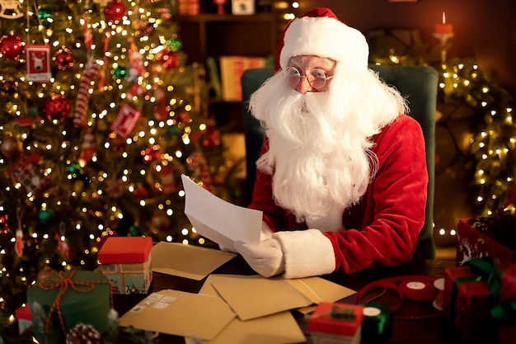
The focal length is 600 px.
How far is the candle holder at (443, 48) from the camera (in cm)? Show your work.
Opposite edges: (443, 32), (443, 63)
Real span: about 16.3 cm
Apparent span = 63 - 32 = 31 px
Depth = focal length * real span / apparent span = 600 * 16.3 / 31 = 315.5 cm
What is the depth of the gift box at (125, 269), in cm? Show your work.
Opposite edges: (125, 236), (125, 294)
Real span: about 13.9 cm
Apparent span = 294 - 236 = 58 px
Depth = focal length * real span / apparent span = 600 * 13.9 / 58 = 143.8 cm
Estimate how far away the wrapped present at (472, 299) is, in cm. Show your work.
Opposite edges: (474, 257), (469, 342)
Real span: about 16.9 cm
Apparent span = sqrt((474 - 469)^2 + (342 - 257)^2) = 85 px
Depth = focal length * real span / apparent span = 600 * 16.9 / 85 = 119.3 cm
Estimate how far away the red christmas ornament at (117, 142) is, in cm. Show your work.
Opposite edges: (114, 132), (114, 151)
Real span: about 9.8 cm
Apparent span = 151 - 132 = 19 px
Depth = focal length * real span / apparent span = 600 * 9.8 / 19 = 309.5 cm
